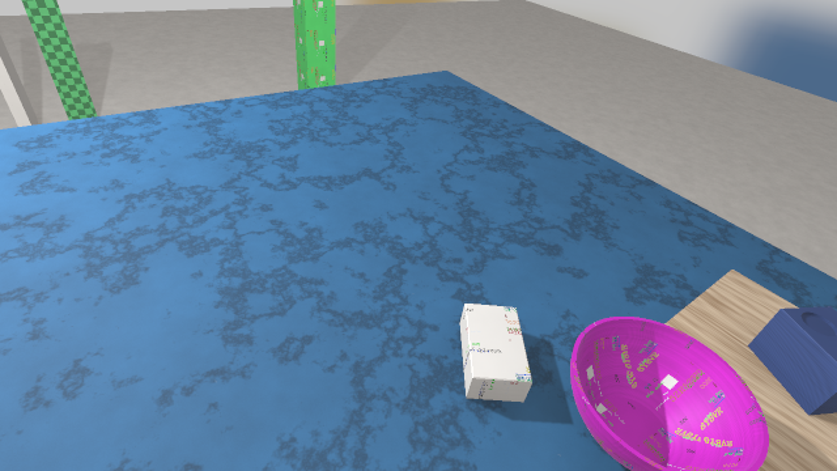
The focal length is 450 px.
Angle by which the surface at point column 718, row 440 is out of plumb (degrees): 32 deg
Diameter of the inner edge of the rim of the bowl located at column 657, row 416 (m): 0.120 m
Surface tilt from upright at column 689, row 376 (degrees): 29 deg
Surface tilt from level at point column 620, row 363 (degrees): 55 deg
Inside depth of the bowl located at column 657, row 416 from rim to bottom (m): 0.056 m
